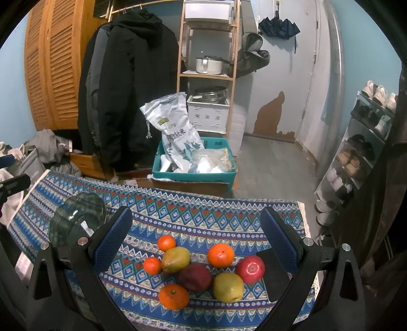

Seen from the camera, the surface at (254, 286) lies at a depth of 28.1 centimeters.
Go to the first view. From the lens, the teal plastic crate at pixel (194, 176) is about 62.5 centimeters away.
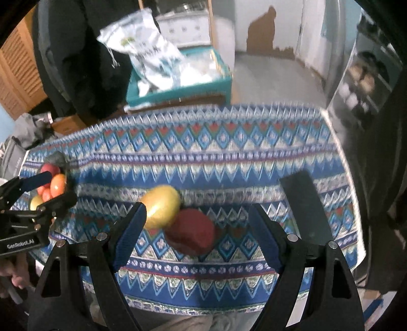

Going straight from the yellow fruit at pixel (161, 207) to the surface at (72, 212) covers 24.7 centimeters.
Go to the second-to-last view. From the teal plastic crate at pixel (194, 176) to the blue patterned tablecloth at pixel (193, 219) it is 21.5 centimeters.
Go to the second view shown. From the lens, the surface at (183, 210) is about 21.0 centimeters away.
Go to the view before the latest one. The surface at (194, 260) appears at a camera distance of 35.0 centimeters.
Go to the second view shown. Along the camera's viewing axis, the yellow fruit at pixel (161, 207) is 20.7 centimeters out.
